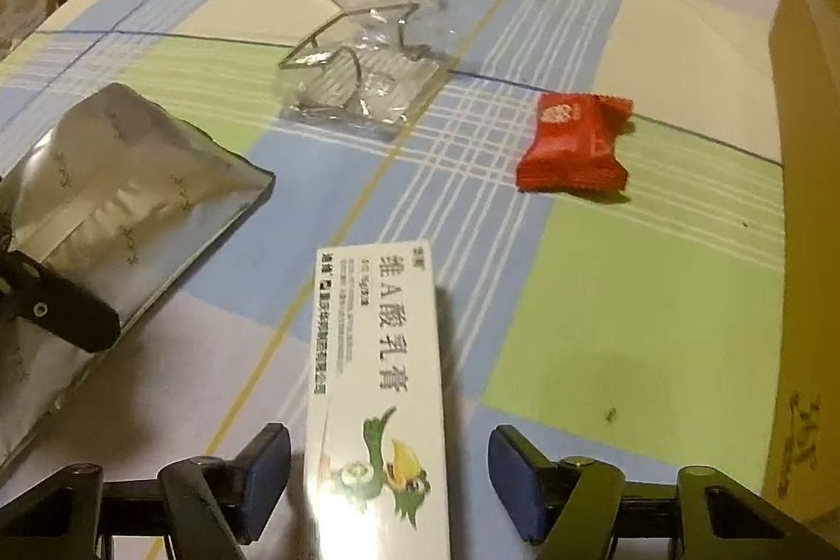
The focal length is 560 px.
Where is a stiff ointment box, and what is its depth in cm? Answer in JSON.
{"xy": [380, 407], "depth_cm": 15.1}
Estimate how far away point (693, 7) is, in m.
0.308
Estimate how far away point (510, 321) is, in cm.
19.4
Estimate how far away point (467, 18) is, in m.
0.309
